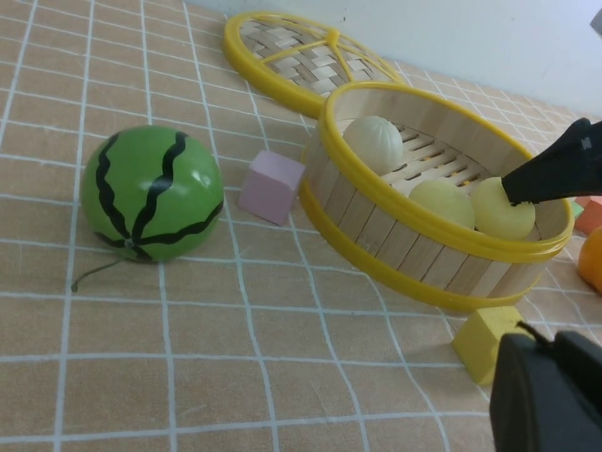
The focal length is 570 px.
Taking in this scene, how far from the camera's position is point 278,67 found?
0.572 meters

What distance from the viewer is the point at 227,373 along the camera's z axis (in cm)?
29.3

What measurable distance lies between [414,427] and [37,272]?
21.6 cm

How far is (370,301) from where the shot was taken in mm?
380

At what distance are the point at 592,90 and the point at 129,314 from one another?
910mm

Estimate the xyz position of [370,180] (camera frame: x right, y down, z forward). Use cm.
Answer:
(4.7, -3.0, 37.6)

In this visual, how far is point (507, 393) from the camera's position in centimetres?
10.6

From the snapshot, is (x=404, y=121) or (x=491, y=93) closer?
(x=404, y=121)

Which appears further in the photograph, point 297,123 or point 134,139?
point 297,123

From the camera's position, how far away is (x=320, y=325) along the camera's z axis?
0.344 meters

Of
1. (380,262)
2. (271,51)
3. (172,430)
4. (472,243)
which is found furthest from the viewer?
(271,51)

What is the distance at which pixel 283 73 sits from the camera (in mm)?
568

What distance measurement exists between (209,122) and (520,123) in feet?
1.661

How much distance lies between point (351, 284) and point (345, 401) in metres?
0.099

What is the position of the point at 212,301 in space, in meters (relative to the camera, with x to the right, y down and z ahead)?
(-0.051, 0.044, 0.329)

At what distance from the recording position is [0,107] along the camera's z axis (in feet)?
1.301

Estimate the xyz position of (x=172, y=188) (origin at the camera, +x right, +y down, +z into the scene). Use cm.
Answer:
(-6.6, -1.9, 29.5)

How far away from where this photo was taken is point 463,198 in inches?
16.06

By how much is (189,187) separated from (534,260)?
0.804ft

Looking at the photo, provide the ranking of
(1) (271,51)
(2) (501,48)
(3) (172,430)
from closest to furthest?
(3) (172,430) < (1) (271,51) < (2) (501,48)

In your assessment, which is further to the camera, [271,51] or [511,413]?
[271,51]

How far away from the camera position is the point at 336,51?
0.619 meters

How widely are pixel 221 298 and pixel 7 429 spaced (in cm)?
12.8
